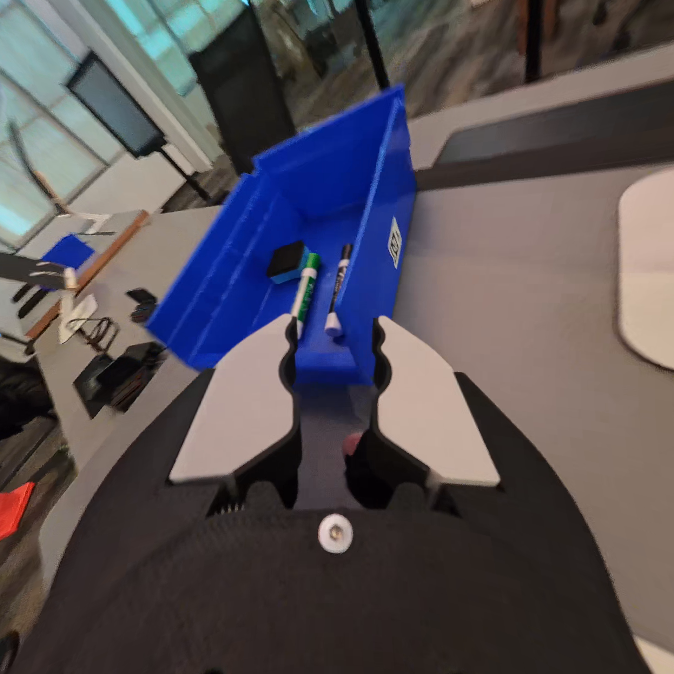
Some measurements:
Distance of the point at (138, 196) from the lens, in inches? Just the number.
157.8

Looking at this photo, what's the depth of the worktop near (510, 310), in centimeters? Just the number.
21.8

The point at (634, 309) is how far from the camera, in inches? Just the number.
7.0

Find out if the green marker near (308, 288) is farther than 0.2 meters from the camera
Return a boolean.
True

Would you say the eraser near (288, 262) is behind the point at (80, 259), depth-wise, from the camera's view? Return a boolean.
False

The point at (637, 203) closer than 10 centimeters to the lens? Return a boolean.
False

